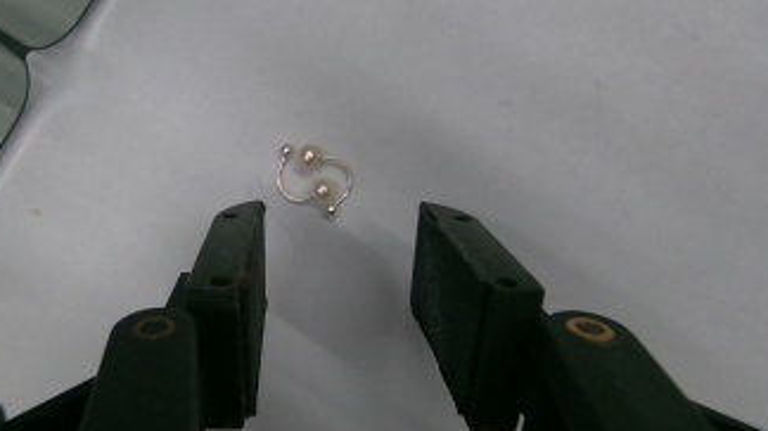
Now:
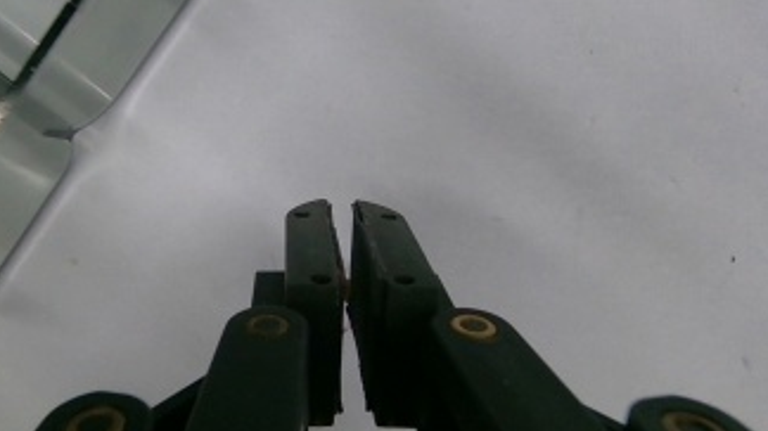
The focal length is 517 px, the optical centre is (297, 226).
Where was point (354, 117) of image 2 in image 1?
[330, 15]
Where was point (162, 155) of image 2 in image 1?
[128, 81]
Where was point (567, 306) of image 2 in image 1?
[609, 195]
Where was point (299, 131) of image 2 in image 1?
[273, 37]
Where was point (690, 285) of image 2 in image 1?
[750, 152]
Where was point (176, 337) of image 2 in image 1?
[157, 287]
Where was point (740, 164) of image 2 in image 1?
out of view
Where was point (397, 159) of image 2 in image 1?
[382, 53]
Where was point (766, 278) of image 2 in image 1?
out of view
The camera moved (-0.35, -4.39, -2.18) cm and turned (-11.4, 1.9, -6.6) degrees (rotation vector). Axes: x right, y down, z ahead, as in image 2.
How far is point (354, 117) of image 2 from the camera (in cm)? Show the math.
In image 1: (330, 15)
Lens distortion: small
Corrected for the turn = (330, 15) rotated by (11.4, -1.9, 6.6) degrees = (348, -111)
Disparity in y = -111 - 117 = -228 px
Pixels from centre = -111 - 226 = -337 px
Depth = (focal length * move down - pixels from centre * move ahead) / disparity = (517 * (-4.39) - (-337) * (-2.18)) / (-228) = (-2269.63 - 734.66) / (-228) = -3004.29 / (-228) = 13.2 cm
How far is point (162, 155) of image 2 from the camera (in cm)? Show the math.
In image 1: (128, 81)
Lens distortion: small
Corrected for the turn = (128, 81) rotated by (11.4, -1.9, 6.6) degrees = (119, -63)
Disparity in y = -63 - 155 = -218 px
Pixels from centre = -63 - 226 = -289 px
Depth = (focal length * move down - pixels from centre * move ahead) / disparity = (517 * (-4.39) - (-289) * (-2.18)) / (-218) = (-2269.63 - 630.02) / (-218) = -2899.65 / (-218) = 13.3 cm
